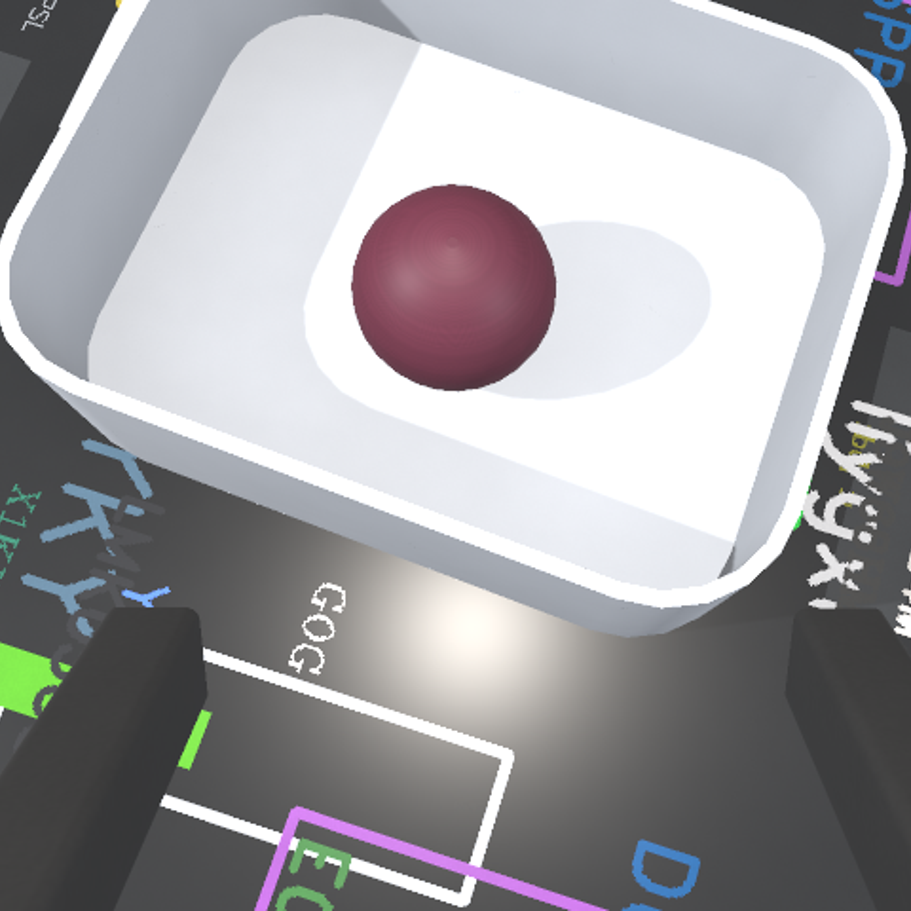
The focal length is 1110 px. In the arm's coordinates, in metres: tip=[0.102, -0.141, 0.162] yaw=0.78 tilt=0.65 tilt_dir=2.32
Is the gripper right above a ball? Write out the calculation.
Ball: pixel (454, 287)
Spot straight below the gripper: (484, 718)
Error right in the image ≈ -0.010 m
Error up in the image ≈ 0.114 m
Image right, in the arm's axes = (cos(yaw), sin(yaw)) = (cos(0.78), sin(0.78)) = (0.711, 0.703)
Image up, in the arm's axes = (-sin(yaw), cos(yaw)) = (-0.703, 0.711)
Move = error right × image right + error up × image up = -0.010 × (0.711, 0.703) + 0.114 × (-0.703, 0.711) = (-0.087, 0.074) m
Goal = tip + move = (0.102, -0.141) + (-0.087, 0.074) = (0.015, -0.067) m
Distance to move = √((-0.087)² + 0.074²) = 0.114 m
Lined up (within 0.02 m)? 0.114 ≥ 0.02, so no
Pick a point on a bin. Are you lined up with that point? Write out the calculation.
Bin: pixel (642, 204)
Spot straight below the gripper: (484, 718)
Error right in the image ≈ 0.053 m
Error up in the image ≈ 0.173 m
Image right, in the arm's axes = (cos(yaw), sin(yaw)) = (cos(0.78), sin(0.78)) = (0.711, 0.703)
Image up, in the arm's axes = (-sin(yaw), cos(yaw)) = (-0.703, 0.711)
Move = error right × image right + error up × image up = 0.053 × (0.711, 0.703) + 0.173 × (-0.703, 0.711) = (-0.084, 0.160) m
Goal = tip + move = (0.102, -0.141) + (-0.084, 0.160) = (0.018, 0.019) m
Distance to move = √((-0.084)² + 0.160²) = 0.181 m
Lined up (within 0.02 m)? 0.181 ≥ 0.02, so no
